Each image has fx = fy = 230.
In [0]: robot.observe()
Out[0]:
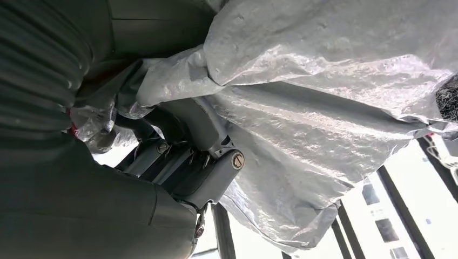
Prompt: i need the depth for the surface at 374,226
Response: Approximately 2.8 m

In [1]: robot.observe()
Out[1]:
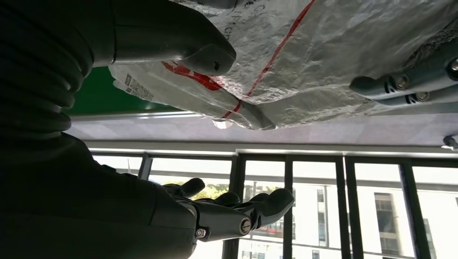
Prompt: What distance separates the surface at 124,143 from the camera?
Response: Approximately 3.4 m

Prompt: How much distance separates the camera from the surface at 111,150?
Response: Approximately 3.5 m

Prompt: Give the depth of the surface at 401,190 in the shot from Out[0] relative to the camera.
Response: Approximately 2.9 m

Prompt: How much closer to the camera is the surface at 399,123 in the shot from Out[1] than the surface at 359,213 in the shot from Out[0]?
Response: 0.6 m

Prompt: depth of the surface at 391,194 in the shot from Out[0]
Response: Approximately 2.8 m

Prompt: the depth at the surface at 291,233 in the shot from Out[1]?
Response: Approximately 2.8 m

